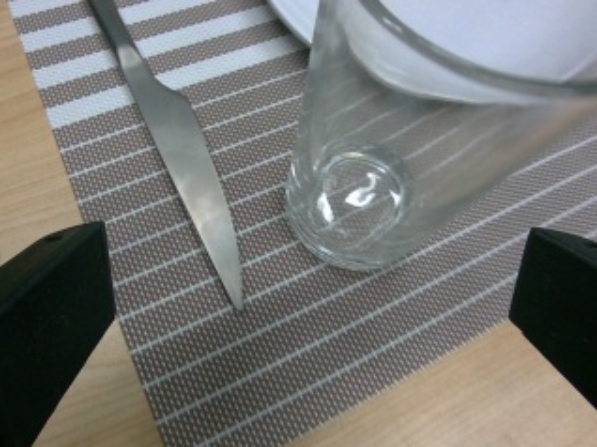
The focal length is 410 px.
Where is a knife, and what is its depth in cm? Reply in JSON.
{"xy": [168, 113], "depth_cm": 18.1}
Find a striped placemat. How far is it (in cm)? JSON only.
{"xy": [252, 372], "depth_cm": 14.8}
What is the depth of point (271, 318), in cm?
15.6
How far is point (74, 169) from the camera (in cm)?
17.2
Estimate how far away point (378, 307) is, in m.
0.16
